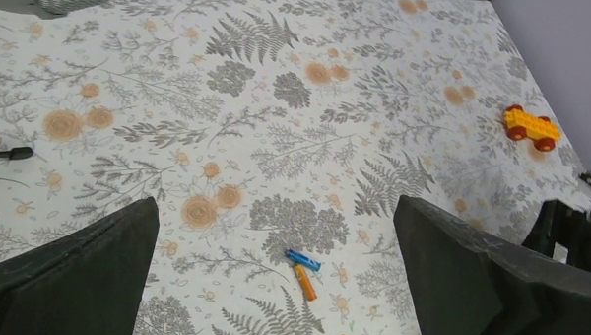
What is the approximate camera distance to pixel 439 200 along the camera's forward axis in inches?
24.89

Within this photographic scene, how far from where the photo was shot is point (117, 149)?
480 mm

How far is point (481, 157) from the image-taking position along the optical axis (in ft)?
2.315

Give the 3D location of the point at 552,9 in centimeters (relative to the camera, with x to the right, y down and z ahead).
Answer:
(51.0, -31.5, 83.9)

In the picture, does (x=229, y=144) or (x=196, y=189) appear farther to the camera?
(x=229, y=144)

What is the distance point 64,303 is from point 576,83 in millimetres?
961

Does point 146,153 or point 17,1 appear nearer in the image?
point 17,1

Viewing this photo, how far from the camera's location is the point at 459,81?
2.522 ft

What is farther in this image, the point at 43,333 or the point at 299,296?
the point at 299,296

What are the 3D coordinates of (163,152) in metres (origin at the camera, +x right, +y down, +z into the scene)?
(-0.158, -0.018, 0.499)

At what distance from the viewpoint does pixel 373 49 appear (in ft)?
2.354

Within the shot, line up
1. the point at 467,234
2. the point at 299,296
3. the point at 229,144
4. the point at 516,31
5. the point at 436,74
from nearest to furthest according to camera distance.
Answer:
1. the point at 467,234
2. the point at 299,296
3. the point at 229,144
4. the point at 436,74
5. the point at 516,31

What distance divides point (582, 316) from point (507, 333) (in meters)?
0.022

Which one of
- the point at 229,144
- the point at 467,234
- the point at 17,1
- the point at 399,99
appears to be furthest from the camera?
the point at 399,99

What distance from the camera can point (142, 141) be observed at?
495 mm

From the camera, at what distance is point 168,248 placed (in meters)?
0.456

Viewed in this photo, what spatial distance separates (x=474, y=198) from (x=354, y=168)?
8.23 inches

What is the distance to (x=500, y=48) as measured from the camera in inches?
34.09

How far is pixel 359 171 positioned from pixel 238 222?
192 mm

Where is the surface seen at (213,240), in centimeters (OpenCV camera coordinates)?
(-9.3, 8.3, 47.9)

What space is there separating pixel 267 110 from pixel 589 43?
641 mm

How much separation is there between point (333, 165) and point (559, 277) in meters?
0.506

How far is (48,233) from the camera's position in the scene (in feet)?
1.371
